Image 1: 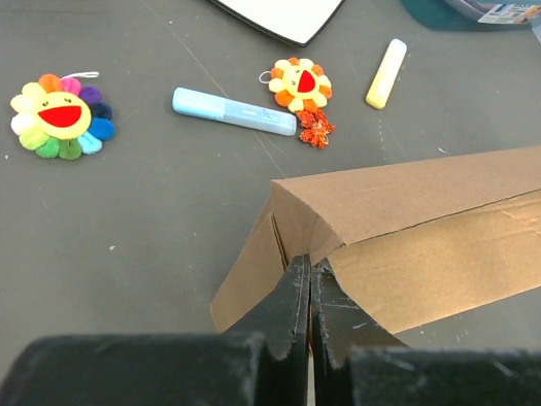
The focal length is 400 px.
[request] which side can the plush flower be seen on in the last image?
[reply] Left
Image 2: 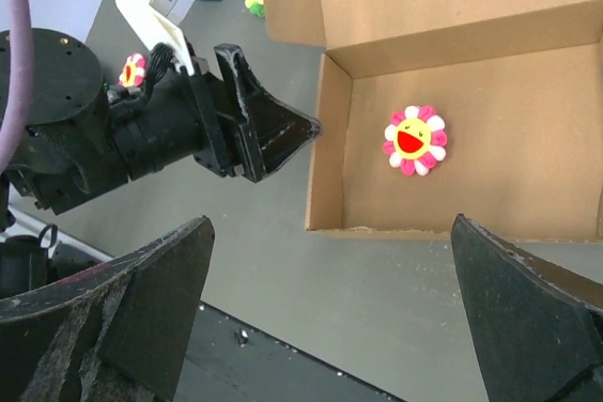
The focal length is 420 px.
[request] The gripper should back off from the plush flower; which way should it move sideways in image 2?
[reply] Left
